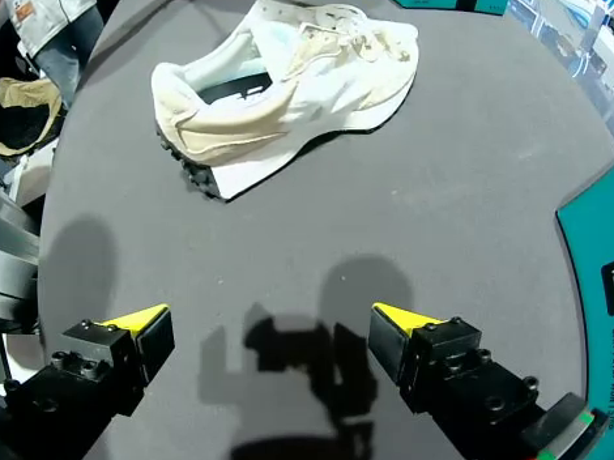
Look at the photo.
Distance (the spot at pixel x=414, y=424, the shoe seen at x=278, y=86) (cm) = 28.9
depth reading for the shoe seen at x=278, y=86 (cm) = 18.9
nearer the camera, the spot at pixel x=235, y=361 or the spot at pixel x=504, y=183 = spot at pixel x=235, y=361
distance camera to the spot at pixel x=143, y=84 (cm) = 30.9
which farther the spot at pixel x=451, y=102 or the spot at pixel x=242, y=242 = spot at pixel x=451, y=102
